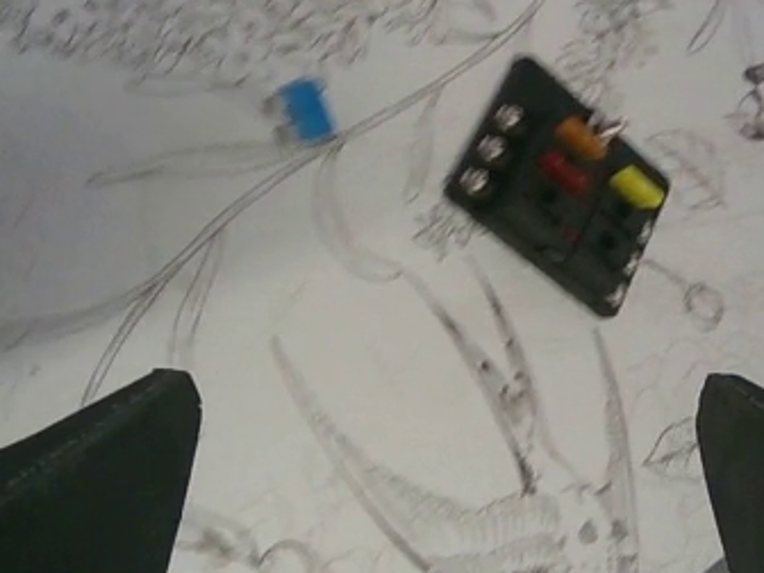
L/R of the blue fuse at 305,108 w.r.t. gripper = left
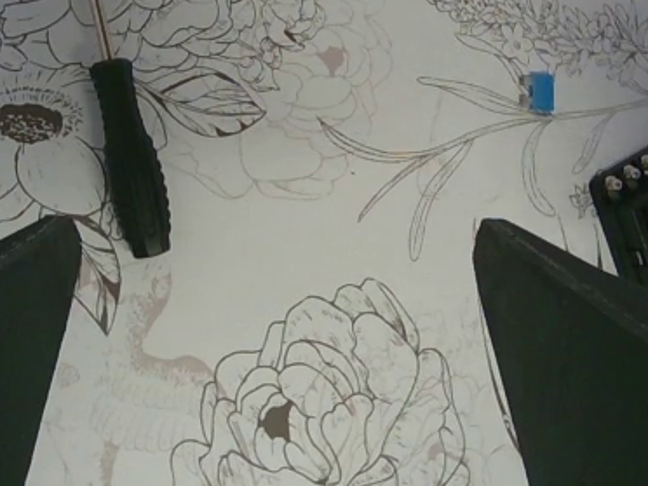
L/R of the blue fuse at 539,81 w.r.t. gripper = right
